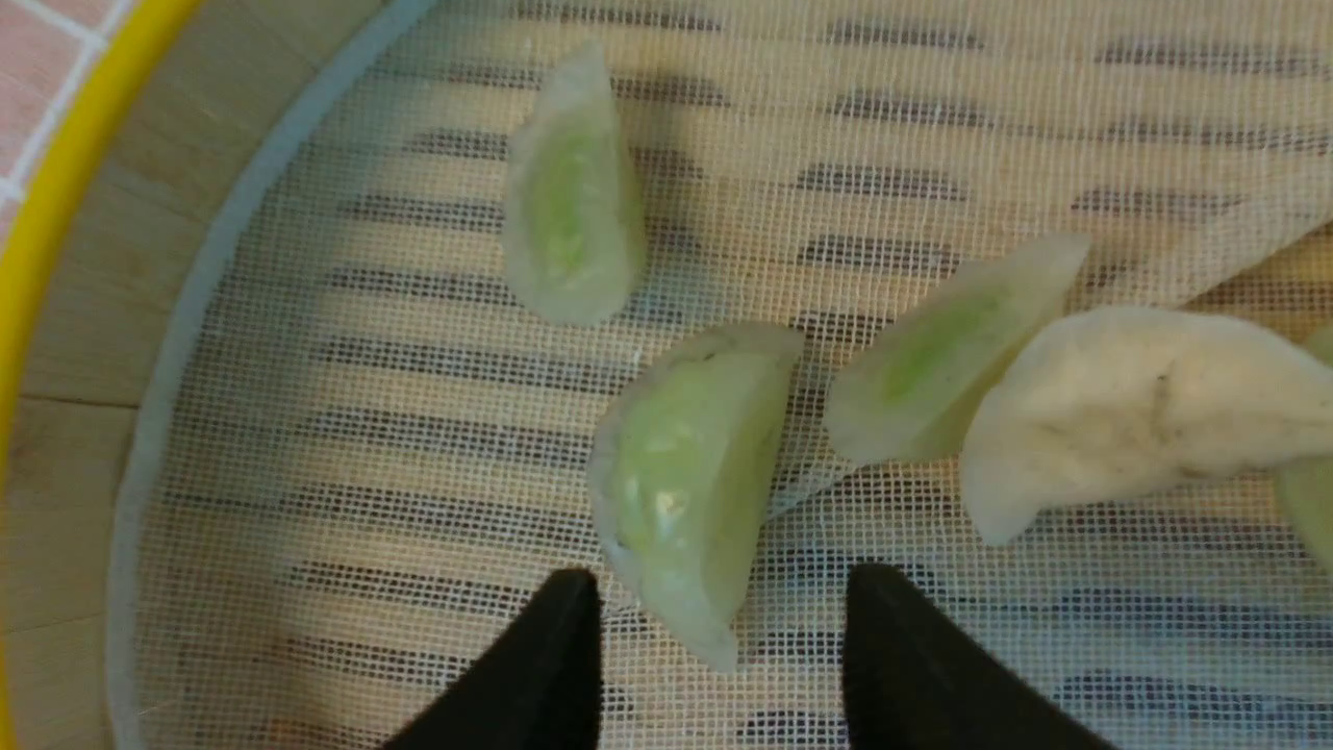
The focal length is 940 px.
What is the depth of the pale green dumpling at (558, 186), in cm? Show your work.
Real size ≈ 2.1 cm
Edges: (507, 191), (636, 179)
Size in the image = √((636 - 507)² + (191 - 179)²) = 130 px
Depth = focal length × real size / size in the image = 940 × 2.1 / 130 = 15.2 cm
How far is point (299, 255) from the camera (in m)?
0.174
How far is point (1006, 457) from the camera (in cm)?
14.7
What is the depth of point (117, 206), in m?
0.155
